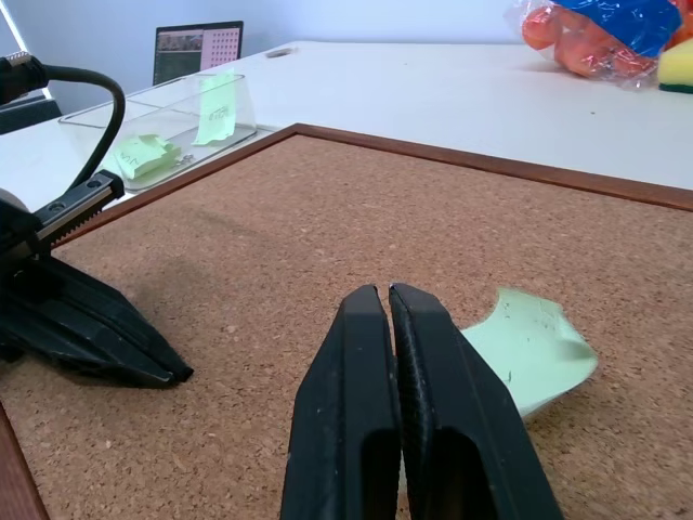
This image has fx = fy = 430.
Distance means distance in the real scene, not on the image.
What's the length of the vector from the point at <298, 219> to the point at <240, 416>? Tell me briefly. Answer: 5.1 in
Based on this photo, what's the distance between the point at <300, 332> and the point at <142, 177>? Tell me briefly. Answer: Around 10.6 in, point to point.
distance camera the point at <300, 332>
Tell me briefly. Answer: 6.6 in.
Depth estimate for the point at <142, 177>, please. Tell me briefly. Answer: The depth is 14.4 in.
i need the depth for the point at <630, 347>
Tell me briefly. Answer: Around 5.5 in.
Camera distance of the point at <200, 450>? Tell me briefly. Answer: Somewhere near 5.2 in.
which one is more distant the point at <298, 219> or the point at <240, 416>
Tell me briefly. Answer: The point at <298, 219> sits farther back.
